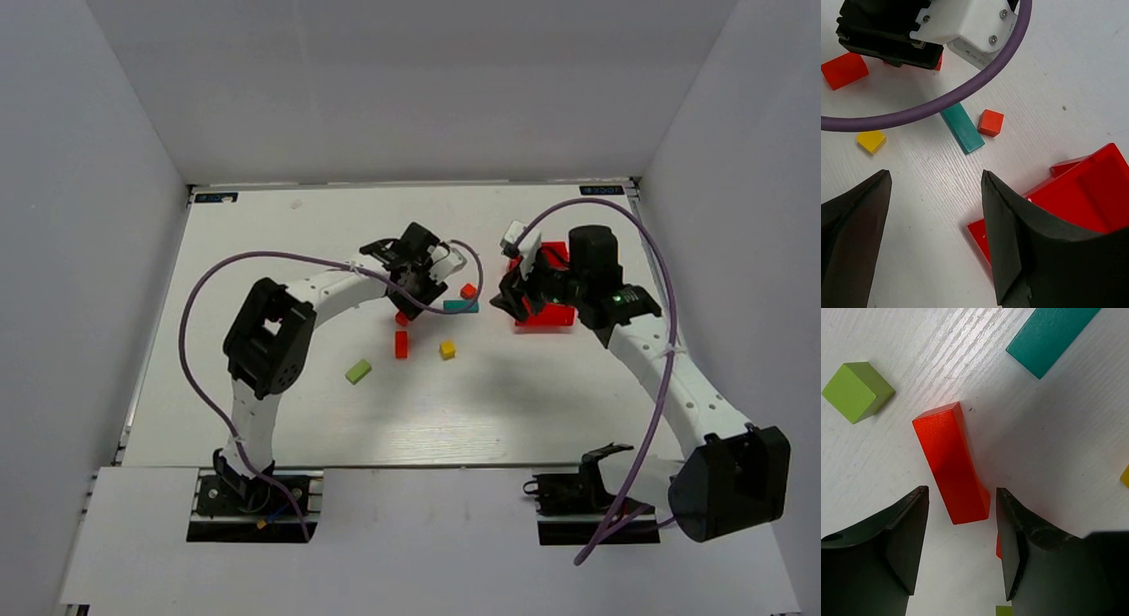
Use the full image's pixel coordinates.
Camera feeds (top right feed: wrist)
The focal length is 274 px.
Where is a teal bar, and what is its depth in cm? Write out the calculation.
Position in the image: (962, 129)
Edge pixels: (953, 134), (972, 122)
Apparent size = √((972 - 953)² + (134 - 122)²) = 22 px
Physical size ≈ 2.8 cm
Distance from the camera = focal length × physical size / apparent size = 274 × 2.8 / 22 = 34.9 cm
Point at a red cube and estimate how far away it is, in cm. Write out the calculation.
Position in the image: (989, 123)
Edge pixels: (987, 135), (993, 110)
Apparent size = √((993 - 987)² + (135 - 110)²) = 26 px
Physical size ≈ 3.1 cm
Distance from the camera = focal length × physical size / apparent size = 274 × 3.1 / 26 = 32.7 cm
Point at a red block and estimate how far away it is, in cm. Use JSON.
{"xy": [844, 71], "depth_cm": 32.4}
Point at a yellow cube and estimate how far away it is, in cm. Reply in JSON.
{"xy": [870, 140], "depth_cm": 31.3}
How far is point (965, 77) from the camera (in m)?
0.369
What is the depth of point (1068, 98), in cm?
38.3
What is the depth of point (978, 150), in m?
0.352
